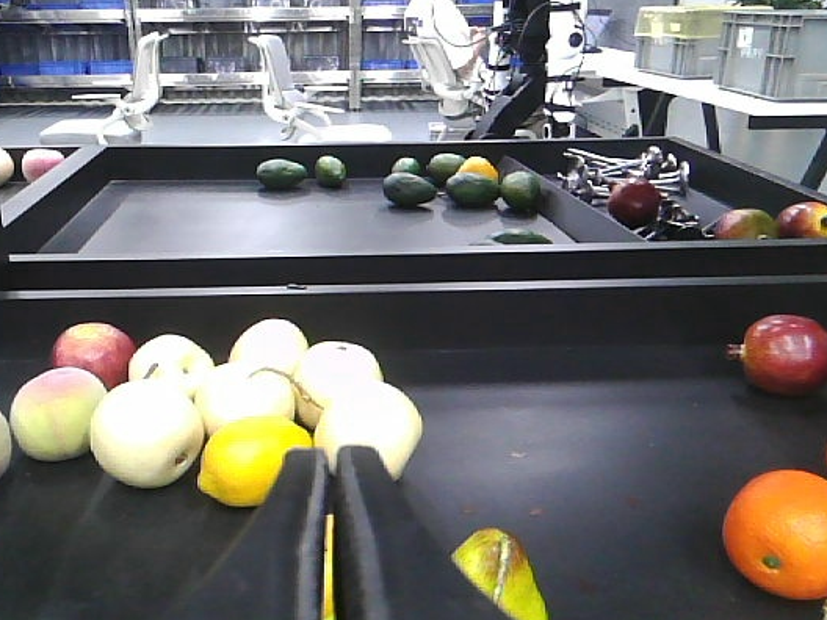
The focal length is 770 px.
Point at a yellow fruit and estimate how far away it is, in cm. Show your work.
Pixel: (243, 453)
Edge pixels: (212, 497), (282, 416)
Size in pixels = √((282 - 212)² + (497 - 416)²) = 107 px
Actual size ≈ 7.9 cm
Depth = focal length · actual size / size in pixels = 770 · 7.9 / 107 = 56.9 cm
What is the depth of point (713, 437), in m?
0.673
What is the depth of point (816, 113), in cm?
200.1
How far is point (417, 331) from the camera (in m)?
0.837
